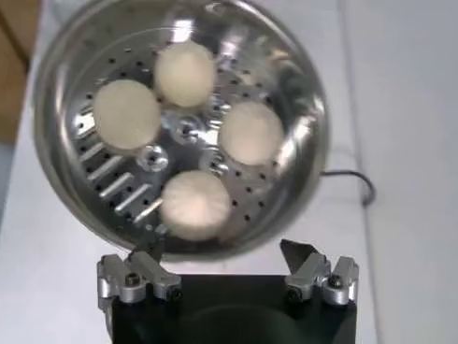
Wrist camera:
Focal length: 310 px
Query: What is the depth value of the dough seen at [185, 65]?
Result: About 13.5 in from the camera.
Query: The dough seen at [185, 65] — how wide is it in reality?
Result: Something like 2.7 in.
